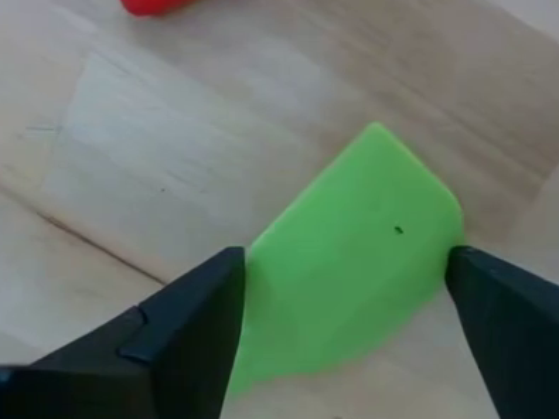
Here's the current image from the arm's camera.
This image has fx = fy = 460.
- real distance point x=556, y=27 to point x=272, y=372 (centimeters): 10
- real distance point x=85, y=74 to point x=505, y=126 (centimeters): 9
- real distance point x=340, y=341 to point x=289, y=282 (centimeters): 2
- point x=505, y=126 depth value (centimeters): 9
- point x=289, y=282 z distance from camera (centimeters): 11
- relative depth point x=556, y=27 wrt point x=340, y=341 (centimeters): -3
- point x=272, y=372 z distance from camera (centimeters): 11
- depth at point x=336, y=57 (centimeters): 9
